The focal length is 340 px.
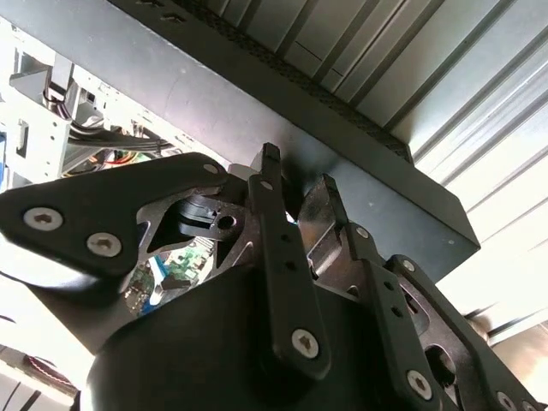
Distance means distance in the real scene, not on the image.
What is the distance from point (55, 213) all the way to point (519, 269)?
44.0 centimetres

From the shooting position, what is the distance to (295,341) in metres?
0.063

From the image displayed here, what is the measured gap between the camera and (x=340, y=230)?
0.402ft

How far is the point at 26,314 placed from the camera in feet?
0.216

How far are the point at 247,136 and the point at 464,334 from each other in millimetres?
116

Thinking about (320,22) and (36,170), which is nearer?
(36,170)

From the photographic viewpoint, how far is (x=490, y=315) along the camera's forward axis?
1.349 feet

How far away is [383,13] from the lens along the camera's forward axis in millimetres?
269

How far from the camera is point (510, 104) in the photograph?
28.4 centimetres

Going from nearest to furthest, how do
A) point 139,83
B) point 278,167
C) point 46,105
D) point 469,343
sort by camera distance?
point 469,343 < point 278,167 < point 139,83 < point 46,105

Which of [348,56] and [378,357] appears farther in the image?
[348,56]

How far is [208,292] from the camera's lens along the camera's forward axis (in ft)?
0.238

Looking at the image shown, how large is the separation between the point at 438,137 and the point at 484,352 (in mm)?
263

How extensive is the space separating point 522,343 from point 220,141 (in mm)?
642

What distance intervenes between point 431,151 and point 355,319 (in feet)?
0.925

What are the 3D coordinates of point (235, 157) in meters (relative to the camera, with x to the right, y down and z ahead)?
(-0.019, -0.023, 0.169)

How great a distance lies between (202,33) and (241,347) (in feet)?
0.533

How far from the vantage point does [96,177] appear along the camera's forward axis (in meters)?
0.083

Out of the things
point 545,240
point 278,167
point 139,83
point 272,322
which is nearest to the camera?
point 272,322

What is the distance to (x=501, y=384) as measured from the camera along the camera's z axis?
0.082 metres

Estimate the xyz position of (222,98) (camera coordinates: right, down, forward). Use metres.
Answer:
(-0.023, -0.048, 0.154)

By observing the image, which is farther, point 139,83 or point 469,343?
point 139,83

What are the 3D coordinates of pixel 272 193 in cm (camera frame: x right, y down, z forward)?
(0.0, -0.3, 11.0)
